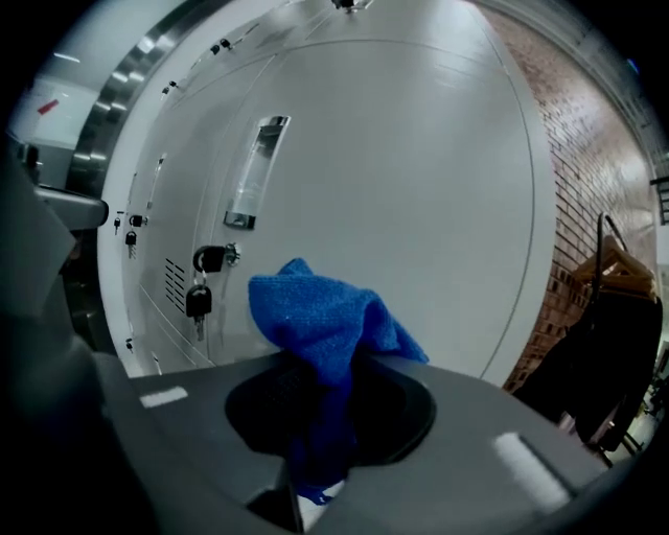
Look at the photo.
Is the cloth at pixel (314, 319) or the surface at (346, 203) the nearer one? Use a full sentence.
Weighing the cloth at pixel (314, 319) against the surface at (346, 203) for camera distance, the nearer is the cloth at pixel (314, 319).
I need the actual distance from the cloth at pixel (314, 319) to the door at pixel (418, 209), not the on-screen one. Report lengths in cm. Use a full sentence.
The 3D distance between the cloth at pixel (314, 319) and the door at pixel (418, 209) comes to 8.6 centimeters.
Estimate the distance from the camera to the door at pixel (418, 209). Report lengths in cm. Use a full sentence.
The distance between the lens and the door at pixel (418, 209) is 8.5 centimeters.
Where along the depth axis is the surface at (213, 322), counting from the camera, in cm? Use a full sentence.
The distance between the lens and the surface at (213, 322) is 13.6 centimeters.
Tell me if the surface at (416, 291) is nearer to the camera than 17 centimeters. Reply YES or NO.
YES.
